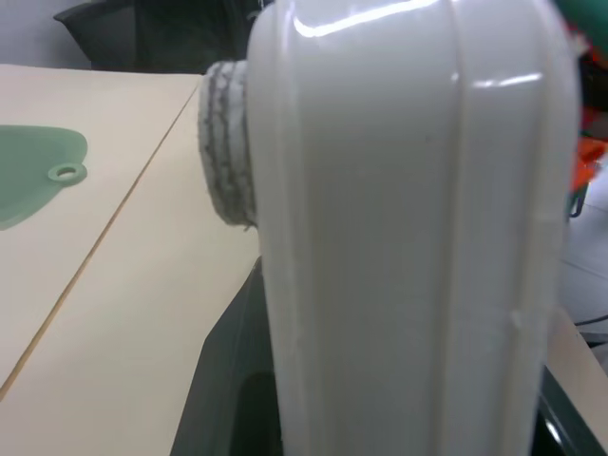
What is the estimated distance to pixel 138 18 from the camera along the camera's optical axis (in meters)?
0.828

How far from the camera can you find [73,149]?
42.1 cm

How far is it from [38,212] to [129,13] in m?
0.694

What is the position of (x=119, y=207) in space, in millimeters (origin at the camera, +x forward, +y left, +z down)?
(365, 181, -21)

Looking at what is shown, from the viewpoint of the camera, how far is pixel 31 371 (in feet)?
0.782

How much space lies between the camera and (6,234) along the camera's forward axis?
1.080 feet

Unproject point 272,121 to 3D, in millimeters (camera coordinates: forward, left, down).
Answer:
(55, 5, -16)

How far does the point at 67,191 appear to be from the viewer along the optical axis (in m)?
0.377

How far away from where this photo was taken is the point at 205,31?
793 mm

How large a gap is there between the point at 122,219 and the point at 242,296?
32.3 centimetres

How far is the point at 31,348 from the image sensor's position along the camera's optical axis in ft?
0.823

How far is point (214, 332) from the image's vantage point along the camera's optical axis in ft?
0.219

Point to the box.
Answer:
[409,238]
